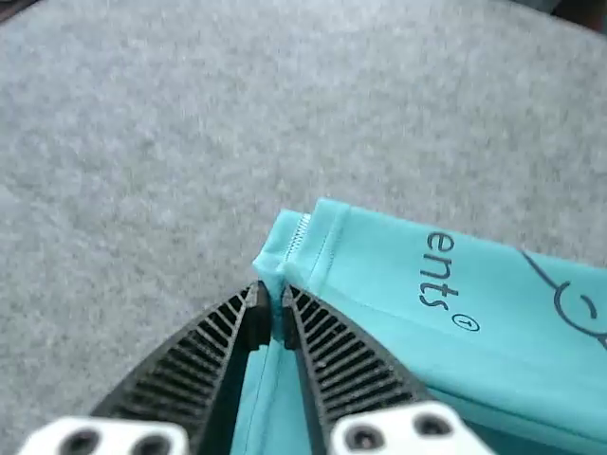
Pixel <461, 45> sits 298 millimeters from the camera.
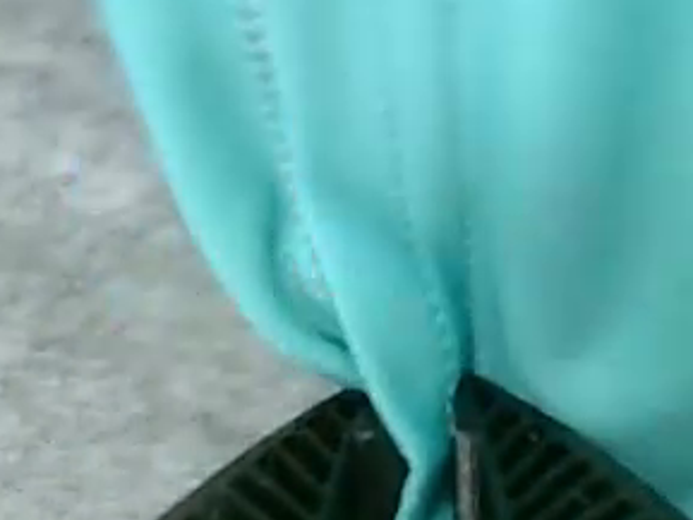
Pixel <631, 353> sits 117 millimeters from the camera.
